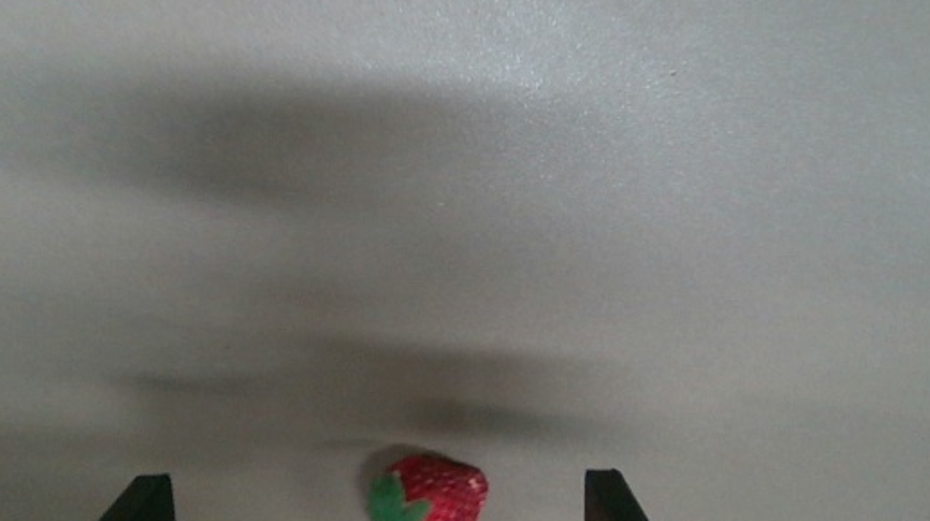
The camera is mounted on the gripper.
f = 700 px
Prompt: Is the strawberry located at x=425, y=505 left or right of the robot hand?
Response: right

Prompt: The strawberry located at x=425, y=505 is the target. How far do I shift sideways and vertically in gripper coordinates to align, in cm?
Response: right by 1.1 / down by 2.3

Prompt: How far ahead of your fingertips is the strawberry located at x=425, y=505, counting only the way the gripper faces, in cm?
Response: 3.4

